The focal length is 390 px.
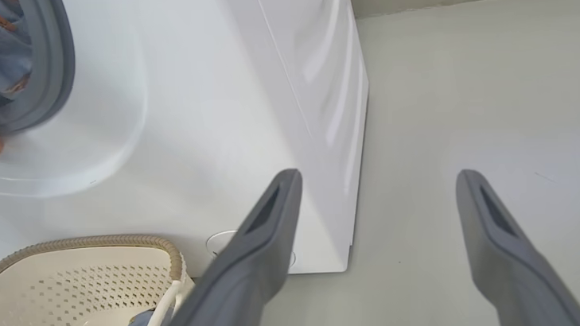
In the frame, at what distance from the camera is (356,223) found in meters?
0.564

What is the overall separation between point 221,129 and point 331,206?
165 millimetres

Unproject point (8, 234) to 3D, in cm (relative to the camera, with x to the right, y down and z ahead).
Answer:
(-34.3, 8.6, 56.4)

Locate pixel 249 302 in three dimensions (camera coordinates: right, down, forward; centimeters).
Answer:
(-0.6, 2.4, 7.4)

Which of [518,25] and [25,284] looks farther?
[518,25]

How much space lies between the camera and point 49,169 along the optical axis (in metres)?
0.464

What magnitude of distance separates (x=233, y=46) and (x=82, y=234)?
35.9cm

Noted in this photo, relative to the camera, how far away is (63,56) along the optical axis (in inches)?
13.49

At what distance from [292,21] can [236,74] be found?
9.7 cm

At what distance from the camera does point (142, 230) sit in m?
0.497

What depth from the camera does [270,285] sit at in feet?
0.280

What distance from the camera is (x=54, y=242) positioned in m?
0.540

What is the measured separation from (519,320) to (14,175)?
1.746 ft

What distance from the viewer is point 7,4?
14.24 inches

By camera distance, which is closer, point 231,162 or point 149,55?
point 149,55

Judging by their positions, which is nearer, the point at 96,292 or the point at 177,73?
the point at 177,73

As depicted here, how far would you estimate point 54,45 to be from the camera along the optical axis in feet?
1.097

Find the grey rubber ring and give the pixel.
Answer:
(52, 63)
